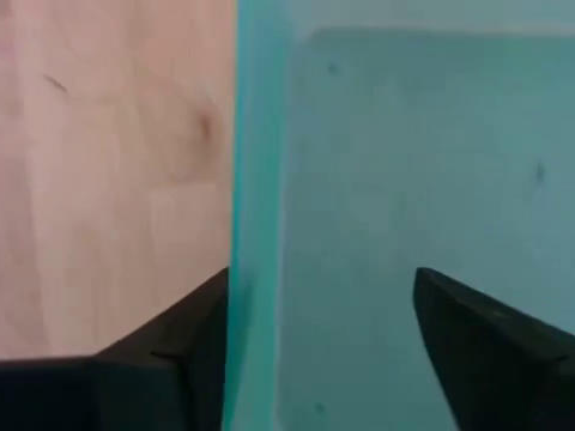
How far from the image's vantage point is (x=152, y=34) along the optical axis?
0.560 feet

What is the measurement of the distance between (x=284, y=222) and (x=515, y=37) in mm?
126

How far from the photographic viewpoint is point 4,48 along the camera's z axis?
173 millimetres

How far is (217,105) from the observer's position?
0.168 meters

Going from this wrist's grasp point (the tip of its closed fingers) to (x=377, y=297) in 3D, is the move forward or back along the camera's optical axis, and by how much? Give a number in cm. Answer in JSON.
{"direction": "forward", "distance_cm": 5.3}

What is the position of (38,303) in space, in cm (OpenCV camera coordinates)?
(-10.8, 3.8, 16.9)

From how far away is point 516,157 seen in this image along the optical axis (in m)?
0.160

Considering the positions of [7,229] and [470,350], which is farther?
[7,229]

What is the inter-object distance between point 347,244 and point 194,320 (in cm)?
10.0

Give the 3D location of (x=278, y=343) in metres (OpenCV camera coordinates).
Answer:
(-0.004, 0.054, 0.165)

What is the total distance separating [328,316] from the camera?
0.163 metres

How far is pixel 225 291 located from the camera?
0.293 ft

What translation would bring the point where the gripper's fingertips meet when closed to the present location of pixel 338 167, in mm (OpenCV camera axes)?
(9, -40, 57)

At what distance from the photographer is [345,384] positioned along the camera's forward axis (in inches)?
6.36

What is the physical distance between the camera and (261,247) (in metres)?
0.167

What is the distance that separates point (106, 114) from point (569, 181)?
200mm

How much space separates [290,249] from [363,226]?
32mm

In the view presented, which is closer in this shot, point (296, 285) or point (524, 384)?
point (524, 384)

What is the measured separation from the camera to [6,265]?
17.0 cm

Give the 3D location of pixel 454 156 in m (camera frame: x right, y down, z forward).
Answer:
(0.071, -0.025, 0.162)

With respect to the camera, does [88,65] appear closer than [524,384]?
No

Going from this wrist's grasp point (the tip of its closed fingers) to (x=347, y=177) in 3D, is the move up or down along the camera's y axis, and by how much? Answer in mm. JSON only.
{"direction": "up", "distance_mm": 35}

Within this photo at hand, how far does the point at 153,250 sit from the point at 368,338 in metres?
0.099

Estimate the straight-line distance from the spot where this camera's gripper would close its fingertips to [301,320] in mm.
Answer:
61

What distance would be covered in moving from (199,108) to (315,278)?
0.292 ft
